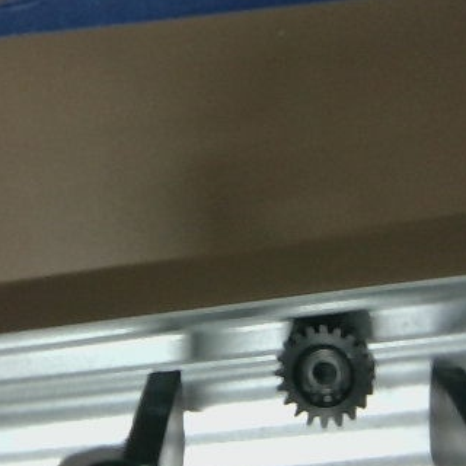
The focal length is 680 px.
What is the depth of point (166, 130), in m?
0.159
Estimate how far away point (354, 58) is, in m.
0.152
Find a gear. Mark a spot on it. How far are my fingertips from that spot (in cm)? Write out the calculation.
Where the fingertips would meet: at (304, 405), depth ≈ 16.0 cm
Gear: at (328, 366), depth ≈ 14.7 cm
Ahead = object depth - fingertip depth = 14.7 - 16.0 = -1.3 cm
Right of the fingertips ≈ 0.4 cm
Down from the fingertips ≈ -1.3 cm
Distance = √(ahead² + right² + down²) = √((-1.3)² + 0.4² + (-1.3)²) = 1.9 cm
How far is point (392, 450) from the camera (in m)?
0.156
